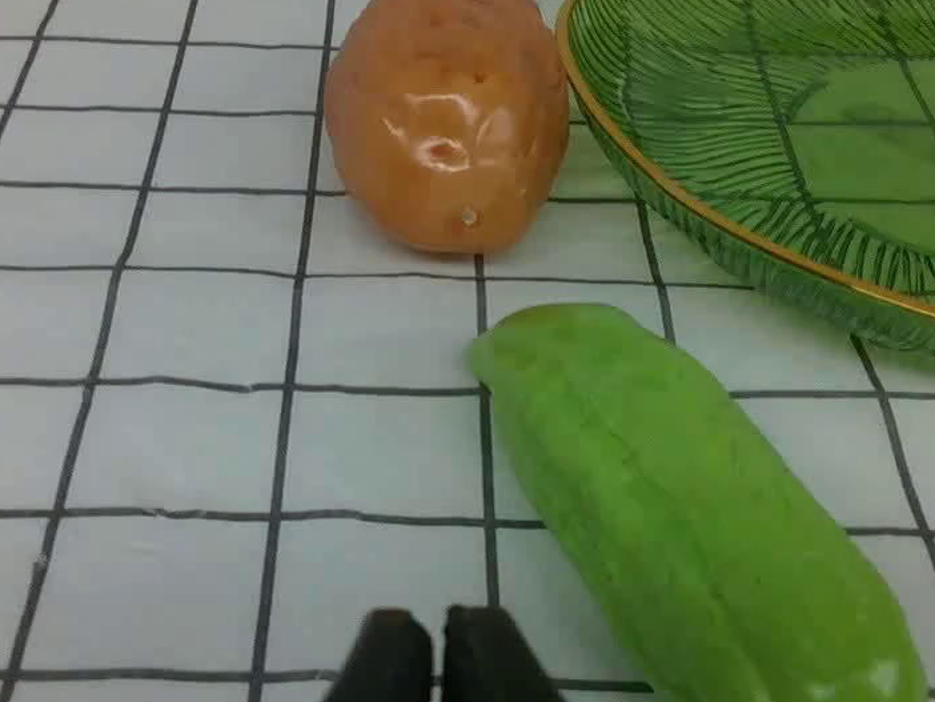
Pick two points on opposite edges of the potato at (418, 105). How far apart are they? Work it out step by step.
Actual size ≈ 6.2 cm
Edge pixels: (324, 105), (566, 105)
Size in the image = 566 - 324 = 242 px
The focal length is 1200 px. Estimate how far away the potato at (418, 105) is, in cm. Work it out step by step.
Depth = focal length * actual size / size in the image = 1200 * 6.2 / 242 = 30.7 cm
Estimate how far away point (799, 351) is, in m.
0.307
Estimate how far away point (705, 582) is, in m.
0.208
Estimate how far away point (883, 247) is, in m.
0.336
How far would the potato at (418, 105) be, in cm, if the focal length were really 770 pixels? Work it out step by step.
Depth = focal length * actual size / size in the image = 770 * 6.2 / 242 = 19.7 cm
